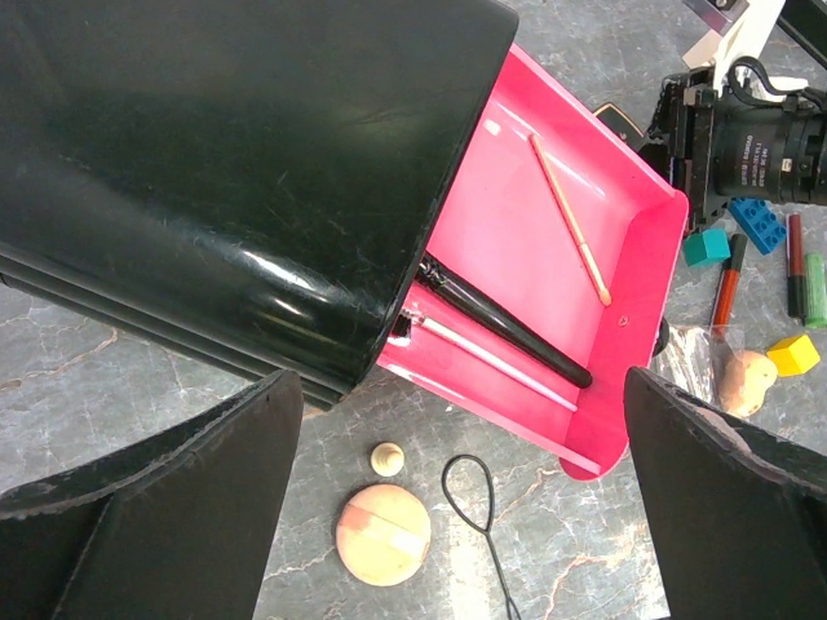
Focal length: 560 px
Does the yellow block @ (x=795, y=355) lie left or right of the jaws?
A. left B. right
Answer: B.
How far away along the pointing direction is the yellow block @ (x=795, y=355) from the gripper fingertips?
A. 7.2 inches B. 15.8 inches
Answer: A.
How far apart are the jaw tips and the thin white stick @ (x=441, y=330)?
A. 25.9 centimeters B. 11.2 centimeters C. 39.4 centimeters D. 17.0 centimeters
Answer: B.
